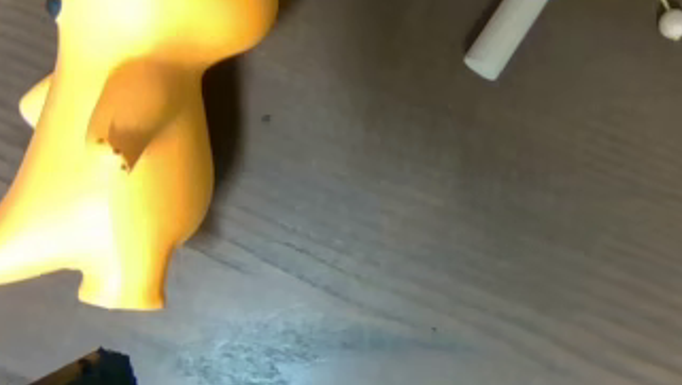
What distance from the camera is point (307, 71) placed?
0.910 ft

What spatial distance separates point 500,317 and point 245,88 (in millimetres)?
137

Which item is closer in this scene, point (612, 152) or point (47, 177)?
point (47, 177)

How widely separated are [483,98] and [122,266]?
5.70 inches

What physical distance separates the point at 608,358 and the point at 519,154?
0.092 m

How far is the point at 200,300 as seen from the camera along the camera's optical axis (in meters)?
0.285

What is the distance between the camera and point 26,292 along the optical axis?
0.948 ft

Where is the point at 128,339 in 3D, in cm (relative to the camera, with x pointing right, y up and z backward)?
(-8.0, -5.6, -28.8)

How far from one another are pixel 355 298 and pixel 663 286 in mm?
127

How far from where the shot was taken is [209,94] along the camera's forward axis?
28.0 cm

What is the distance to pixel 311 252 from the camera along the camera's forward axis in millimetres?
281

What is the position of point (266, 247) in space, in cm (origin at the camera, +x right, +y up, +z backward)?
(-2.8, -2.1, -28.2)

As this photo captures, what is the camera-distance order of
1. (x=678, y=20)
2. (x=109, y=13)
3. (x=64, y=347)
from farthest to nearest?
1. (x=64, y=347)
2. (x=678, y=20)
3. (x=109, y=13)

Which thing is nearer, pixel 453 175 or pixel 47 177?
pixel 47 177

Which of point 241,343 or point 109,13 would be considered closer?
point 109,13

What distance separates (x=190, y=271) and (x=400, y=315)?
0.276ft

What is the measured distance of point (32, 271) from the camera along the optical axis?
0.767 ft

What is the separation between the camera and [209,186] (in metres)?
0.250

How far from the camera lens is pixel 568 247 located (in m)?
0.274

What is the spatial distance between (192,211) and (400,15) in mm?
110

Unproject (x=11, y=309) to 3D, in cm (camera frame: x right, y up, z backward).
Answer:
(-12.4, -4.4, -29.0)

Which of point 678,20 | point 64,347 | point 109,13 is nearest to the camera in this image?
point 109,13

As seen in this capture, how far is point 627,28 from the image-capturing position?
0.876ft
